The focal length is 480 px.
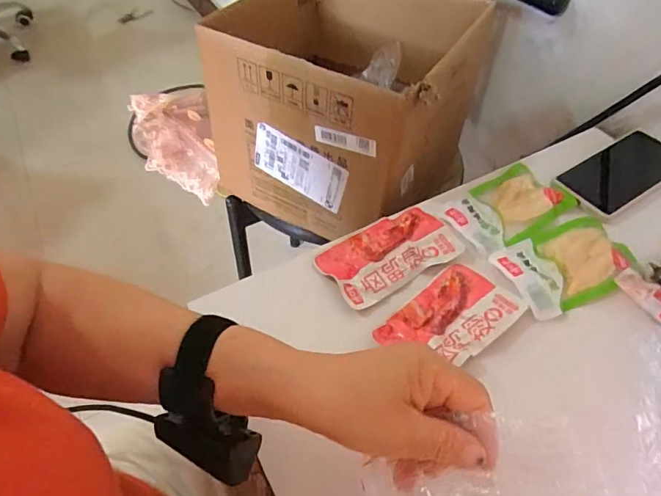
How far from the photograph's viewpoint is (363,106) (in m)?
0.468

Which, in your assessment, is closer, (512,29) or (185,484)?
(185,484)

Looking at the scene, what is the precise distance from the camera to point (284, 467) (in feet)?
1.119

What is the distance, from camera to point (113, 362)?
287mm

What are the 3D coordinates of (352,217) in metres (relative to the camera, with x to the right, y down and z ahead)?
(0.027, -0.037, 0.585)

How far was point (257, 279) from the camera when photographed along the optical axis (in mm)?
454

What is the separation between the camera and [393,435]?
0.829ft

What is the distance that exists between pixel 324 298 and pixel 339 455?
0.141 metres

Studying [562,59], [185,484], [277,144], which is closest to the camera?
[185,484]

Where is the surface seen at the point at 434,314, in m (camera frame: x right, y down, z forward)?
(0.091, 0.058, 0.420)

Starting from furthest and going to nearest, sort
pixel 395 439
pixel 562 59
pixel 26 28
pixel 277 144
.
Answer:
pixel 26 28, pixel 562 59, pixel 277 144, pixel 395 439

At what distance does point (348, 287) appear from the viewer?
441mm

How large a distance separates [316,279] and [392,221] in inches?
4.12

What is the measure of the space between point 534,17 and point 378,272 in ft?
1.534

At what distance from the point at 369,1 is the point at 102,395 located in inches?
24.05

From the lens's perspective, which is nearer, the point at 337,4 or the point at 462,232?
the point at 462,232

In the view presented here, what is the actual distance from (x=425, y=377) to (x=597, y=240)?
1.024 ft

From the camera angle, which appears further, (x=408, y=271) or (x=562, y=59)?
(x=562, y=59)

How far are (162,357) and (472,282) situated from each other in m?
0.289

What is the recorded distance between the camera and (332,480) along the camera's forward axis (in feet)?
1.119

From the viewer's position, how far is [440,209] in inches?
20.06

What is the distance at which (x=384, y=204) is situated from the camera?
21.87 inches

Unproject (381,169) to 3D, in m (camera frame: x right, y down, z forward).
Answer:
(0.055, -0.085, 0.517)
